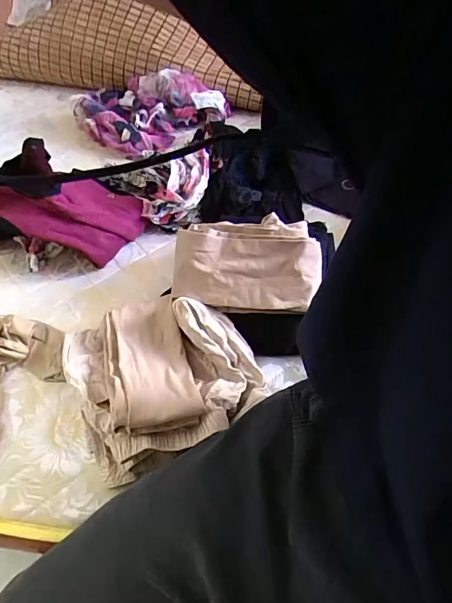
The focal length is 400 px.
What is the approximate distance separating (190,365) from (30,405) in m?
0.246

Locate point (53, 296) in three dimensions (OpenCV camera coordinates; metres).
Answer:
(-0.299, -0.009, 0.698)

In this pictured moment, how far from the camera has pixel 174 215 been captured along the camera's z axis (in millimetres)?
751

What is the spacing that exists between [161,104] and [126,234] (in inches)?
15.15

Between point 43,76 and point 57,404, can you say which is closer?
point 57,404

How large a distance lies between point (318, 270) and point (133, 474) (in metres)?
0.369

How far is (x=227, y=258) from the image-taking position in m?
0.580

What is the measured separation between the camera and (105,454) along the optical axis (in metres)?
0.529

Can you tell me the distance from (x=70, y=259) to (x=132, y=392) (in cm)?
34.7

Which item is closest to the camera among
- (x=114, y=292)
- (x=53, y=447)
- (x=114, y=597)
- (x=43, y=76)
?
(x=114, y=597)

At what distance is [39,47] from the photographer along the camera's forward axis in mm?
1011

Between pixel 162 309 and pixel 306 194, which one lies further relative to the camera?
pixel 306 194

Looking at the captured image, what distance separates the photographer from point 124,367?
1.802ft

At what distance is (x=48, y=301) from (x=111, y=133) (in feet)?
1.404

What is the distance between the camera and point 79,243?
68.6 centimetres

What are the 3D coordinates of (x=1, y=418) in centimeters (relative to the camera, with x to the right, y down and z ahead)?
(-32.0, 16.7, 57.5)

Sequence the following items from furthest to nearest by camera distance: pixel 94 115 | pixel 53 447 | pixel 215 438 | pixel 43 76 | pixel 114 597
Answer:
1. pixel 43 76
2. pixel 94 115
3. pixel 53 447
4. pixel 215 438
5. pixel 114 597

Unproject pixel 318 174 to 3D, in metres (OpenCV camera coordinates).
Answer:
(0.179, -0.245, 0.781)

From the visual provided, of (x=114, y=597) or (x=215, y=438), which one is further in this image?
(x=215, y=438)

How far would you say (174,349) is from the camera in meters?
0.580

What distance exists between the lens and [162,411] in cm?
50.0

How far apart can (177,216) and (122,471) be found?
1.463ft

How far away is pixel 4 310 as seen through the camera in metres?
0.721
